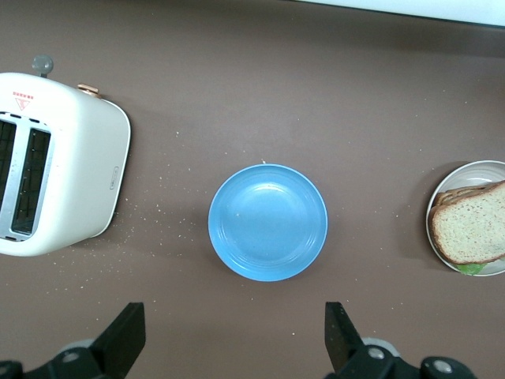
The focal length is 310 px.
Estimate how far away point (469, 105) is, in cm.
52.0
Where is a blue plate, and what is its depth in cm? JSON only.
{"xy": [267, 215], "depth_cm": 52.5}
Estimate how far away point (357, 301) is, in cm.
54.8
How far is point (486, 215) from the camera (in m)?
0.511
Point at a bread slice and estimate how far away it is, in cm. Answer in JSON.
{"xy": [467, 224], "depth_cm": 51.4}
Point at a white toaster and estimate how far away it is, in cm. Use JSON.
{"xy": [65, 136], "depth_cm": 35.9}
